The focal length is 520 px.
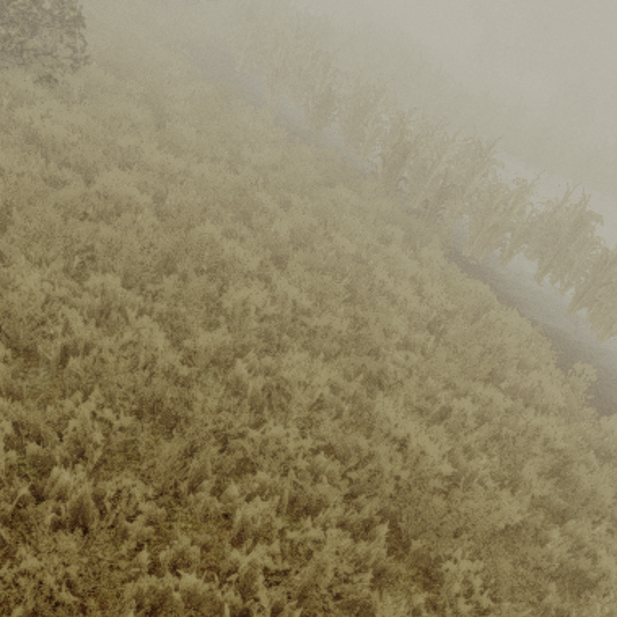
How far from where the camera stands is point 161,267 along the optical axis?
6.96m

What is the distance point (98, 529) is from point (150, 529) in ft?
1.24

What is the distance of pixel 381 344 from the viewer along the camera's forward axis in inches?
260

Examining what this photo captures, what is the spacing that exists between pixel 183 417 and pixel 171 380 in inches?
14.8

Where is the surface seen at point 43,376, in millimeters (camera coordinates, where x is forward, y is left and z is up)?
(4957, 2496, -672)

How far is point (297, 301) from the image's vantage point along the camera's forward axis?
6.59 meters

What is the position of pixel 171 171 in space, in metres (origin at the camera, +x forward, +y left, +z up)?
(8.63, 2.15, 2.10)

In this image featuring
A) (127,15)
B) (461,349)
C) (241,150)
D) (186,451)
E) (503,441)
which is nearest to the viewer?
(186,451)

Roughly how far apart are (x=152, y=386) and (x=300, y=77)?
14.0m

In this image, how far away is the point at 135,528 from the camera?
12.3 feet

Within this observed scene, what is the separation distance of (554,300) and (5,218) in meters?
10.2

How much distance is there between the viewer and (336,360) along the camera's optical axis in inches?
254

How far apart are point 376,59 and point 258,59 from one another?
654 centimetres

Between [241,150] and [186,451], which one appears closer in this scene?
[186,451]

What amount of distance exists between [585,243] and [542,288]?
125 cm

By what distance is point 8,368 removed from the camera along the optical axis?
456cm

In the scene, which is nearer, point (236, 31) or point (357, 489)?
point (357, 489)

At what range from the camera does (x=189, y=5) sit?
2072 cm

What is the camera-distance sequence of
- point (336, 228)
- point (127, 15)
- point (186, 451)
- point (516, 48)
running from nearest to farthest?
1. point (186, 451)
2. point (336, 228)
3. point (127, 15)
4. point (516, 48)

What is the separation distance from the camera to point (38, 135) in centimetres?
833

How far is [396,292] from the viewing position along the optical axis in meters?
7.69

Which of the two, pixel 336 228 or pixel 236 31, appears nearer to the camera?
pixel 336 228
